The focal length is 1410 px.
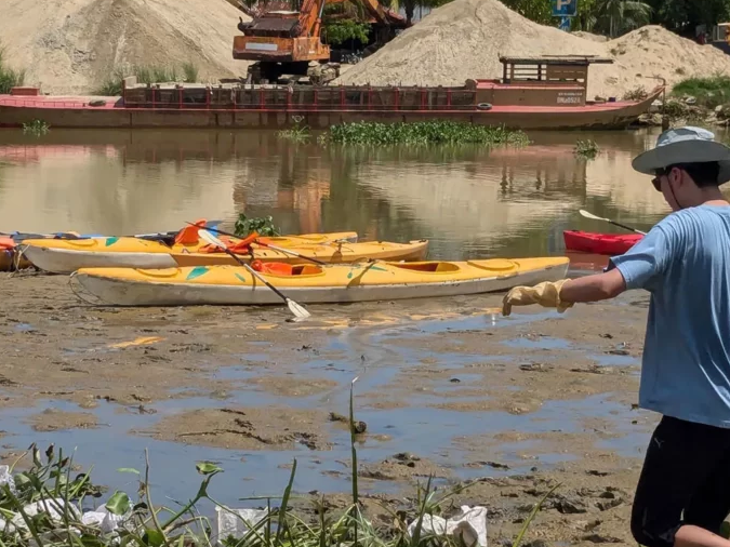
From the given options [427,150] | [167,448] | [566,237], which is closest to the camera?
[167,448]

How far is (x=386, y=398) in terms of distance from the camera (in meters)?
8.51

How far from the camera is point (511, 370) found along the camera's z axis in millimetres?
9307

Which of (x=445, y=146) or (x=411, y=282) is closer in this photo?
(x=411, y=282)

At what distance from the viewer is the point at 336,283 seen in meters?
11.8

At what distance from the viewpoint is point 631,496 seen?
246 inches

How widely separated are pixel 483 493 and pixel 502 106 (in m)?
31.6

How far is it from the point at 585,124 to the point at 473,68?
6862mm

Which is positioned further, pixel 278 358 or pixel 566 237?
pixel 566 237

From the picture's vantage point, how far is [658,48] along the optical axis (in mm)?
46515

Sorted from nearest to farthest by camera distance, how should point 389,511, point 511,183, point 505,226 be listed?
point 389,511
point 505,226
point 511,183

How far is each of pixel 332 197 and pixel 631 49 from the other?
26.8m

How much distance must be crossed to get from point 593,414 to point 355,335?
9.63 ft

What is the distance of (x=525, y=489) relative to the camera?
253 inches

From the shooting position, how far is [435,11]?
46.6 meters

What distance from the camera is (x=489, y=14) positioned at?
44883mm

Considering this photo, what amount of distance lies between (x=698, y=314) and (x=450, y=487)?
8.65 ft

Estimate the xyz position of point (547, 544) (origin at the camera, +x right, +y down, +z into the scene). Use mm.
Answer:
(715, 1060, 5516)

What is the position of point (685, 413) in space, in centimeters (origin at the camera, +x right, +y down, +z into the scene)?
(91, 40, 398)

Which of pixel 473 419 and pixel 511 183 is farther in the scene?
pixel 511 183

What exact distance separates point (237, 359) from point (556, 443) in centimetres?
290

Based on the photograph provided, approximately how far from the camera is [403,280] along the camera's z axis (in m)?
12.0

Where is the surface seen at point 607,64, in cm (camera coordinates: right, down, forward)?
(776, -670, 4498)
